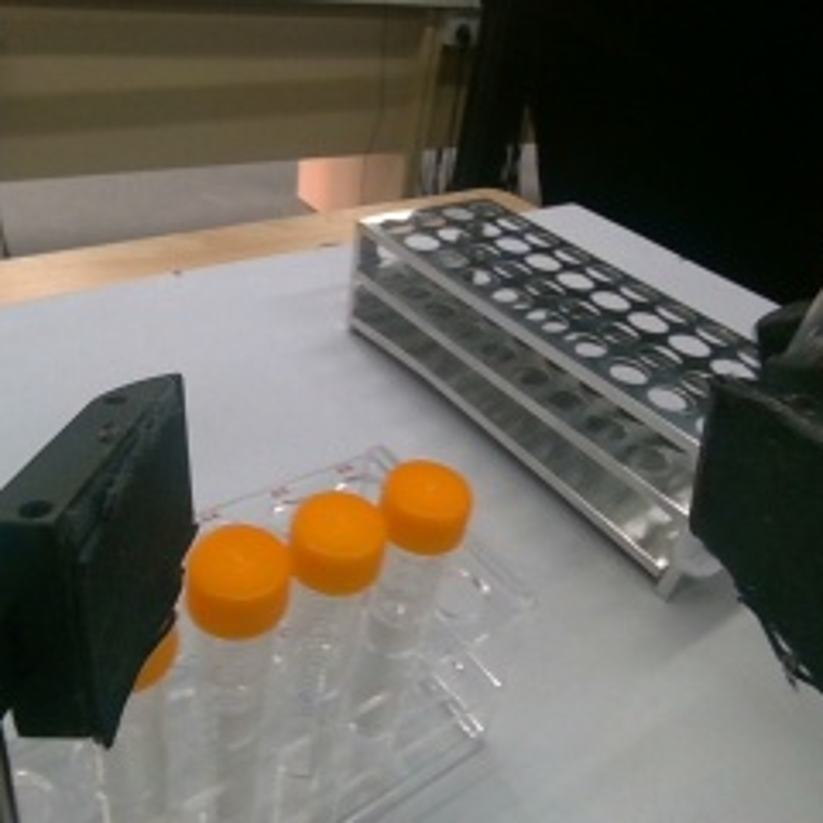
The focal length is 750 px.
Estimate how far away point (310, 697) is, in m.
0.180
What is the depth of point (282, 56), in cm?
164.9
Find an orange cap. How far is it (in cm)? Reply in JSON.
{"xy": [337, 526], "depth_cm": 15.5}
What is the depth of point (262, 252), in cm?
59.3
